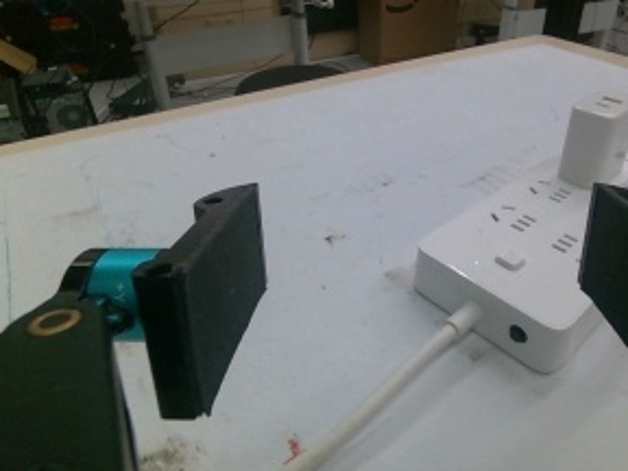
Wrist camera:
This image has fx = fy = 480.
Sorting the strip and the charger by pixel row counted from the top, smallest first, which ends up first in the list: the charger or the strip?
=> the charger
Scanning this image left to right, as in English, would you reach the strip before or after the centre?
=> after
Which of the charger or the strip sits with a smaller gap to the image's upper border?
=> the charger
